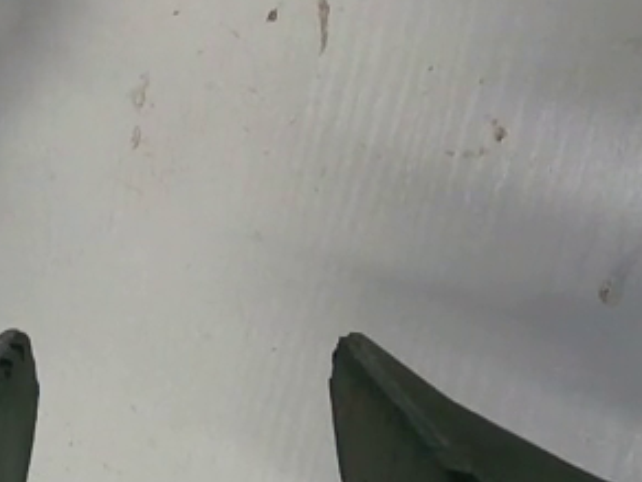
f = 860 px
What is the true 3D distance from the surface at (489, 386) to the surface at (489, 346), in mm?
Close to 9 millimeters.
Under 500 millimeters from the camera, the surface at (486, 289)?
Yes
Work out how far the surface at (108, 419) is from the camera's viewpoint. (Unit: mm)
About 277 millimeters from the camera.
What is the Euclidean distance between the surface at (599, 108) and the surface at (486, 102), in mm?
25 millimeters or so.
Which has the larger distance to the camera, the surface at (599, 108) or the surface at (7, 236)?
The surface at (7, 236) is farther.
